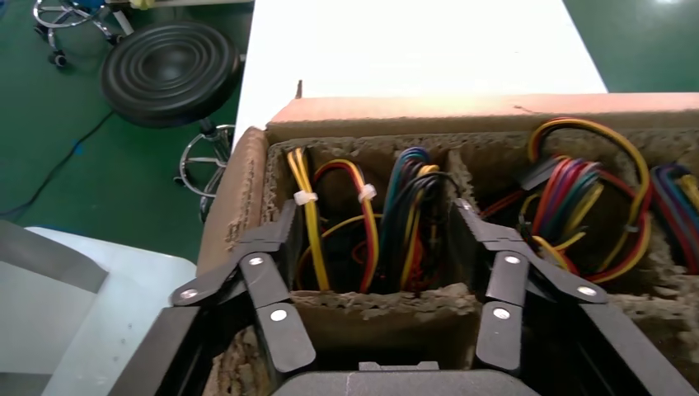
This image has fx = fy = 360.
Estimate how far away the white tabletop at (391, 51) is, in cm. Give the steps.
Real size ≈ 61.7 cm
Endpoints: (245, 72), (575, 26)
Size in pixels = sqrt((575 - 245)^2 + (72 - 26)^2) = 333 px
Distance from the camera = focal length * real size / size in pixels = 360 * 61.7 / 333 = 66.7 cm
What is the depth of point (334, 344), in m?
0.185
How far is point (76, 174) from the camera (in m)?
1.340
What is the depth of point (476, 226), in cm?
12.9
